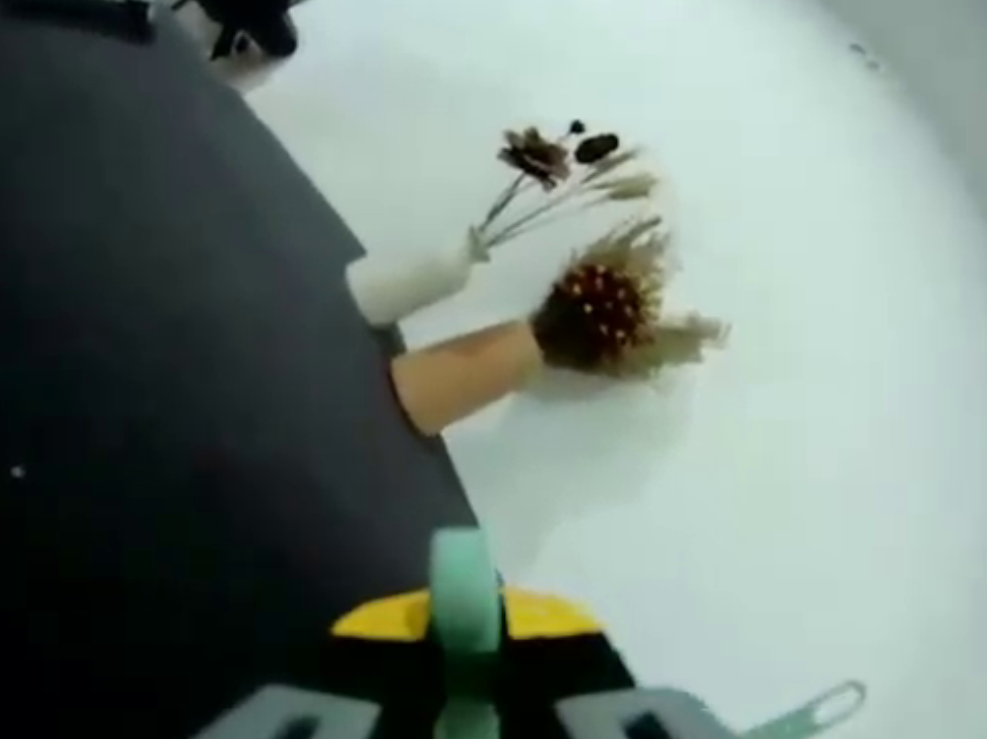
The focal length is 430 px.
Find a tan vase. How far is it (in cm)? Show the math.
Pixel: (451, 378)
Endpoints: (453, 340), (485, 405)
Apparent size = √((485 − 453)² + (405 − 340)²) = 72 px
True size ≈ 7.0 cm
Distance from the camera = focal length × true size ÷ apparent size = 430 × 7.0 ÷ 72 = 41.8 cm
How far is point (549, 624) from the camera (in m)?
0.084
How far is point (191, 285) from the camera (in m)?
0.137
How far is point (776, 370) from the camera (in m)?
0.494
